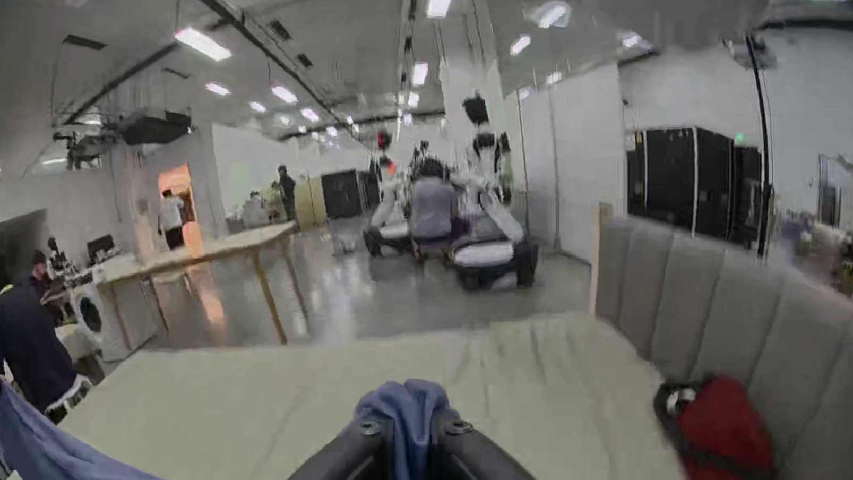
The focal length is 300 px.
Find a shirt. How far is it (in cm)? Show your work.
Position in the image: (435, 199)
Endpoints: (411, 206), (453, 209)
Size in pixels = √((453 − 411)² + (209 − 206)²) = 42 px
Real size ≈ 41.7 cm
Distance = focal length × real size / size in pixels = 300 × 41.7 / 42 = 297.9 cm
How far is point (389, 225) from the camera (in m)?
3.699
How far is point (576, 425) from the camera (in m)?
0.532
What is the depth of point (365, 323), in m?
2.193
